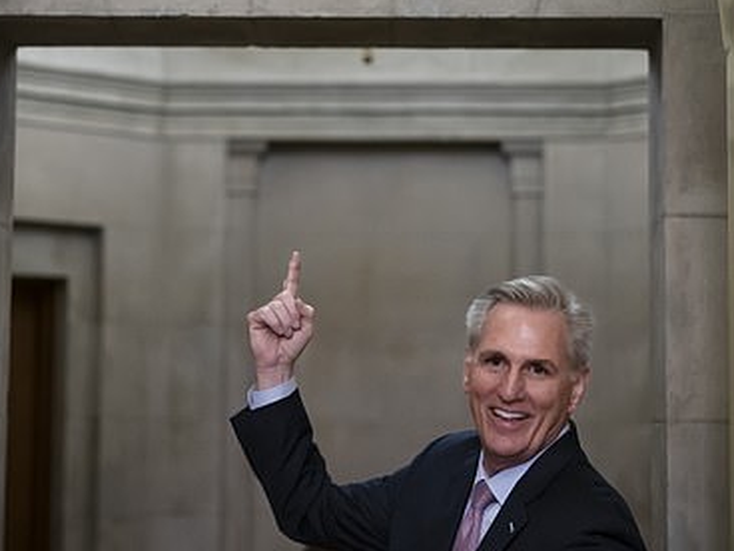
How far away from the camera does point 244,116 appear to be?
32.0ft

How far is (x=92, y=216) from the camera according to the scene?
31.4ft

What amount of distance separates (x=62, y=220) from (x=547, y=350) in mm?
6289

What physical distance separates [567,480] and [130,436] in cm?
631

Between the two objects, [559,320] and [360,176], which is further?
[360,176]

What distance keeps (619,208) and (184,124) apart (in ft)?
7.17

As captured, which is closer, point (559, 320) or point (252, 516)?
point (559, 320)

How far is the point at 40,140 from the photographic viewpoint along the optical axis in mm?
9359

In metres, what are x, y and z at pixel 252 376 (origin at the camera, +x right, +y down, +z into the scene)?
(-0.57, 0.50, 9.67)

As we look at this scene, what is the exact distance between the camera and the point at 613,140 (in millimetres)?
9641

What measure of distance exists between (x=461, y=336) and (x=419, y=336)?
0.73 feet

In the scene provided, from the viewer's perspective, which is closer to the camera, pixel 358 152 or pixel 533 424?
pixel 533 424

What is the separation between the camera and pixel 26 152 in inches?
367

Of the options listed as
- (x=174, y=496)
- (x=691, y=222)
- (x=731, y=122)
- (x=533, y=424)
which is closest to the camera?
(x=533, y=424)

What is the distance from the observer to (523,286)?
137 inches

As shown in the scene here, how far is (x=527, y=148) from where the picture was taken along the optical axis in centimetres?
970

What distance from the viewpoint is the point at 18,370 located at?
31.4 feet

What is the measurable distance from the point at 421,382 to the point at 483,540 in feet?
20.9

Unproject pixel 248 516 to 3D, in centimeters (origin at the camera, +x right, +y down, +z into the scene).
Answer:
(-58, 118, 960)

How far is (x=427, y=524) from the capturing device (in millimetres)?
3580

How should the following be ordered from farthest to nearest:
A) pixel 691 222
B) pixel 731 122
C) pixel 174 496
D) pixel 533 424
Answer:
pixel 174 496
pixel 691 222
pixel 731 122
pixel 533 424

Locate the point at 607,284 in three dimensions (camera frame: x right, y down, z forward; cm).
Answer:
(117, 4, 961)

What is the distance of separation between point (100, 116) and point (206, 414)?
5.09 feet
